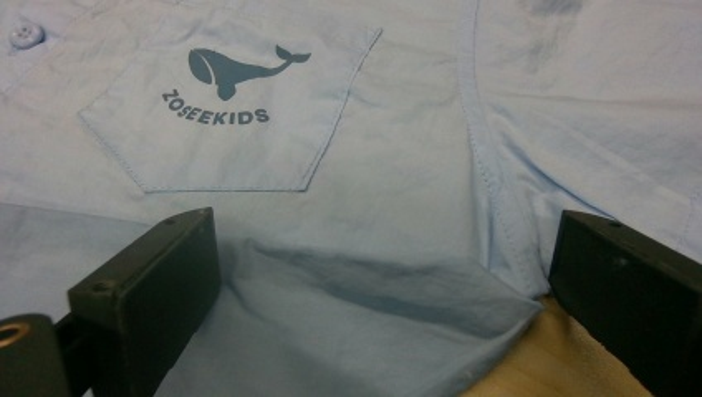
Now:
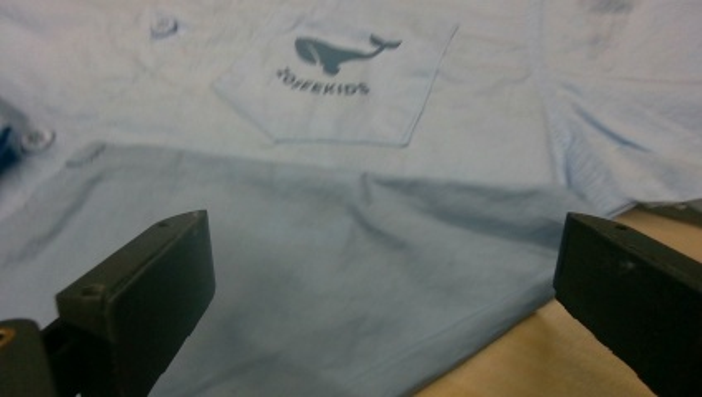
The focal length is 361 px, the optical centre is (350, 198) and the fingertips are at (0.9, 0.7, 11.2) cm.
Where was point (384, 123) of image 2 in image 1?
[282, 162]
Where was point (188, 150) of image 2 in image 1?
[36, 205]
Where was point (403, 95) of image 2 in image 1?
[307, 124]
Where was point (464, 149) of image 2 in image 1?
[372, 194]
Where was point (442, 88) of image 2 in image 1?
[354, 113]
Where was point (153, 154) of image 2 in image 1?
out of view
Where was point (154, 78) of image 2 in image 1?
[8, 105]
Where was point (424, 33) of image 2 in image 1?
[339, 43]
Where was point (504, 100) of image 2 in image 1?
[424, 128]
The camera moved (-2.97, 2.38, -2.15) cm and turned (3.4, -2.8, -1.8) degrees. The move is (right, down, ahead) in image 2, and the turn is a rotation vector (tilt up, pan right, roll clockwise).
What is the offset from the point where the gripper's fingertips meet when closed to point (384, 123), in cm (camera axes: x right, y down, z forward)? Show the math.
Same point in image 1: (282, 162)
Lens distortion: small
With the camera's turn undone = (282, 162) rotated by (-3.4, 2.8, 1.8) degrees = (301, 182)
Disparity in x = 301 - 384 = -83 px
Pixels from centre = 301 - 350 = -49 px
Depth = (focal length · move right - pixels from centre · move ahead) / disparity = (361 · (-2.97) - (-49) · (-2.15)) / (-83) = (-1072.17 - 105.35) / (-83) = -1177.52 / (-83) = 14.2 cm
Right of the camera = (x - centre x) · depth / focal length = (384 - 350) · 14.2 / 361 = 1.3 cm
Down from the camera = (y - centre y) · depth / focal length = (123 - 198) · 14.2 / 361 = -3.0 cm
From the fingertips = (right, down, depth) - fingertips = (1.3, -3.0, 14.2) - (0.9, 0.7, 11.2) = (0.4, -3.7, 3.0) cm
Between the fingers? no
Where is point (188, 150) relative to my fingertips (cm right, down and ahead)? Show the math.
Same point in image 1: (36, 205)
Lens distortion: small
With the camera's turn undone = (36, 205) rotated by (-3.4, 2.8, 1.8) degrees = (65, 217)
Disparity in x = 65 - 188 = -123 px
Pixels from centre = 65 - 350 = -285 px
Depth = (focal length · move right - pixels from centre · move ahead) / disparity = (361 · (-2.97) - (-285) · (-2.15)) / (-123) = (-1072.17 - 612.75) / (-123) = -1684.92 / (-123) = 13.7 cm
Right of the camera = (x - centre x) · depth / focal length = (188 - 350) · 13.7 / 361 = -6.1 cm
Down from the camera = (y - centre y) · depth / focal length = (150 - 198) · 13.7 / 361 = -1.8 cm
From the fingertips = (right, down, depth) - fingertips = (-6.1, -1.8, 13.7) - (0.9, 0.7, 11.2) = (-7.0, -2.5, 2.5) cm
Between the fingers? no
